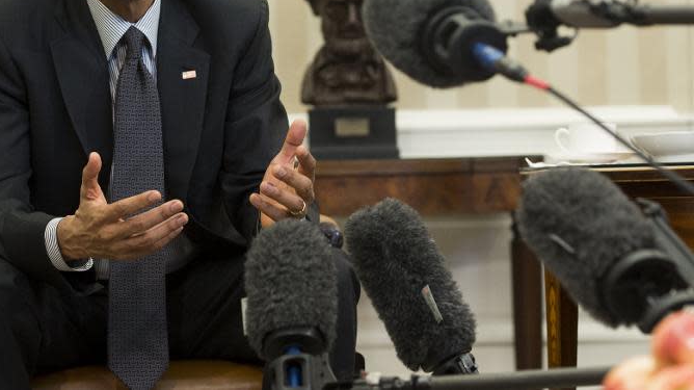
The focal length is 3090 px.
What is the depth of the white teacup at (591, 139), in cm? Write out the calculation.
Edge pixels: (561, 153), (627, 151)
Physical span across the line of sight ≈ 9.1 cm
Span in pixels = √((627 - 561)² + (153 - 151)²) = 66 px
Depth = focal length × physical span / span in pixels = 3090 × 9.1 / 66 = 426.0 cm
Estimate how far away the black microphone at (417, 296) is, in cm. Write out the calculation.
Edge pixels: (369, 206), (454, 371)
Physical span across the line of sight ≈ 22.1 cm
Span in pixels = √((454 - 369)² + (371 - 206)²) = 186 px
Depth = focal length × physical span / span in pixels = 3090 × 22.1 / 186 = 367.1 cm
